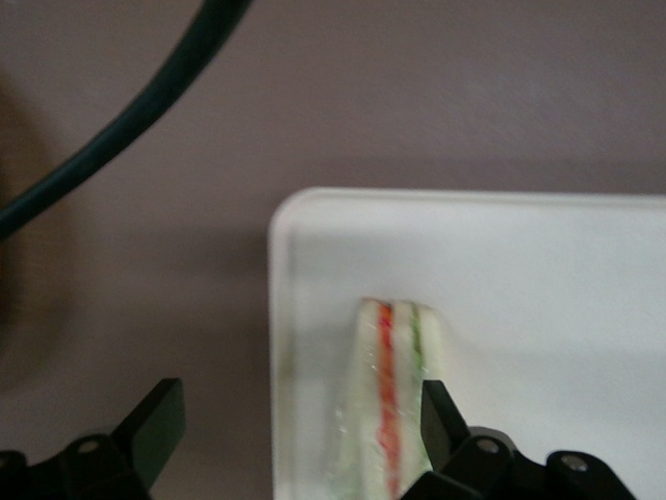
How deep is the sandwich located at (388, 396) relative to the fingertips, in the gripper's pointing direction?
5.6 cm
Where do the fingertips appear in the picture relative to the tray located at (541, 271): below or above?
Below
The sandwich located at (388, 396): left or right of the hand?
Right
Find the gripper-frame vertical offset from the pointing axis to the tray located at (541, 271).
Up 2.9 cm
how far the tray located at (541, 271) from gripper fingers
16.4 cm
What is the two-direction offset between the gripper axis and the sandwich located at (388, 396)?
Right 4.2 cm, down 3.6 cm
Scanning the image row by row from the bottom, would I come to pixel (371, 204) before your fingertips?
No
